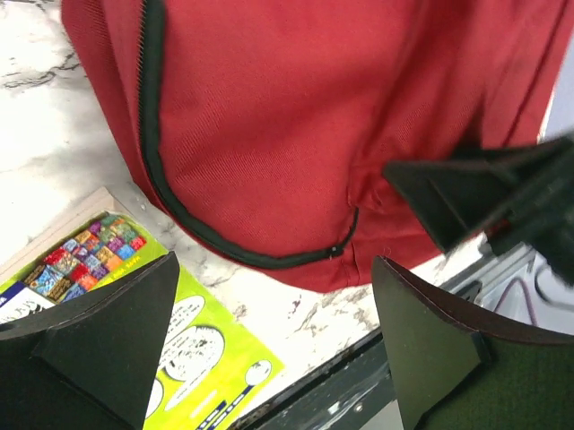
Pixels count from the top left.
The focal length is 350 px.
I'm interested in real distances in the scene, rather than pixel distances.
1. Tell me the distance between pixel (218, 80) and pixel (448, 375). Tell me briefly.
14.2 centimeters or so.
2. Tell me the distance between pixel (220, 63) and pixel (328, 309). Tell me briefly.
26.4 centimeters or so.
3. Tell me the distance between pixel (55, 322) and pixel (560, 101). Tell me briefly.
71.7 centimeters or so.
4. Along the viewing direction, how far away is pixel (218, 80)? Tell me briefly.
15.7 centimeters, roughly.
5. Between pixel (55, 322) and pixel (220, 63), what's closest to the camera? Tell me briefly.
Pixel (55, 322), it seems.
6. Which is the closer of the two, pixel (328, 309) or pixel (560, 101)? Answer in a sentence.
Pixel (328, 309) is the nearer one.
